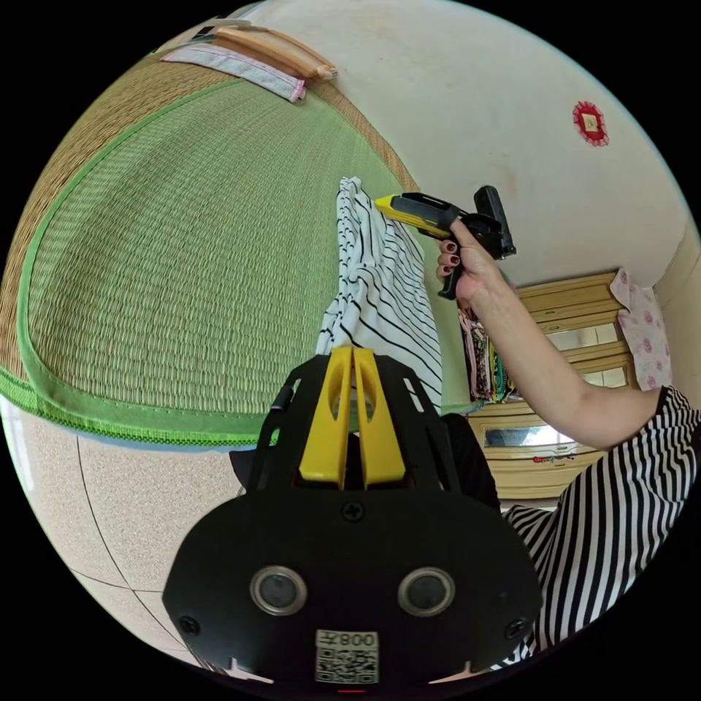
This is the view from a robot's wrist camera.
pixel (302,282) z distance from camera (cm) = 30.9
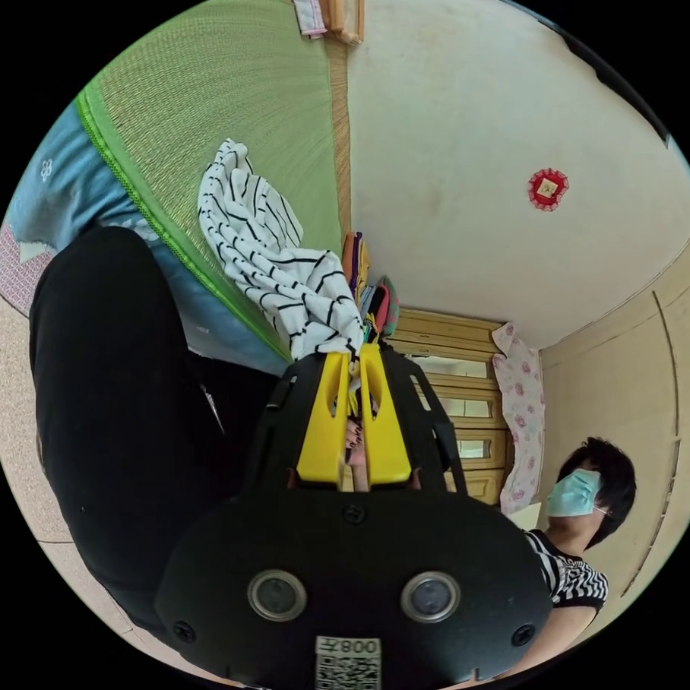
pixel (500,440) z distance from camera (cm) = 225.9
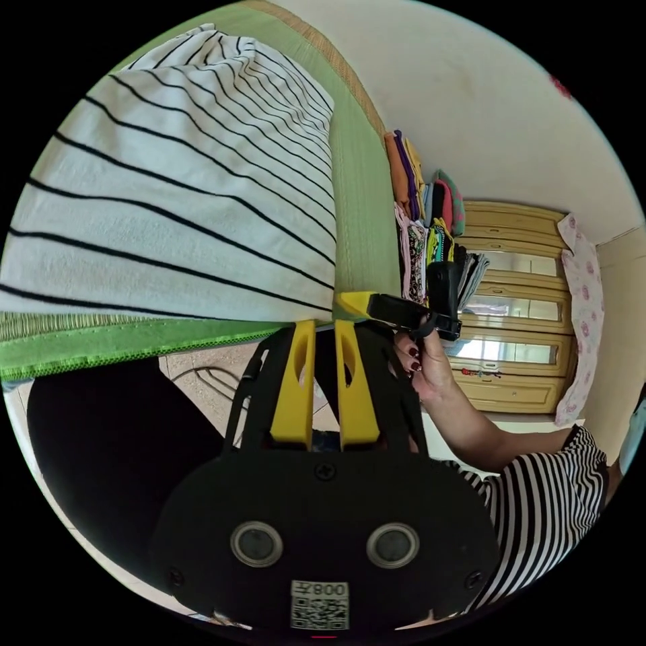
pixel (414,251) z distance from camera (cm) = 108.6
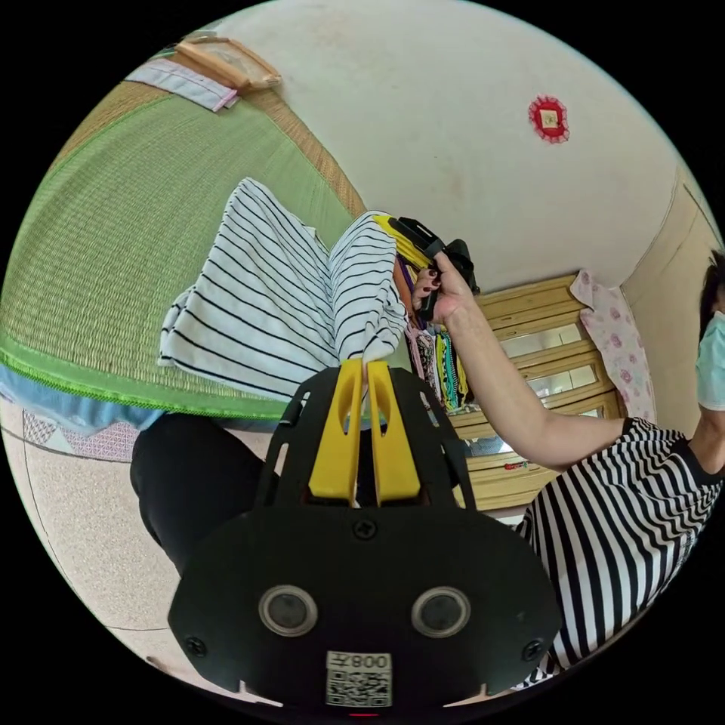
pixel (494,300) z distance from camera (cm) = 244.1
